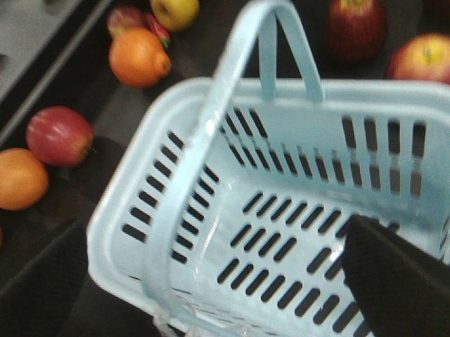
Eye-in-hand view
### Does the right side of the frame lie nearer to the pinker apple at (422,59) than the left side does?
Yes.

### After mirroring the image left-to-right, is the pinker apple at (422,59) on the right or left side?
Left.

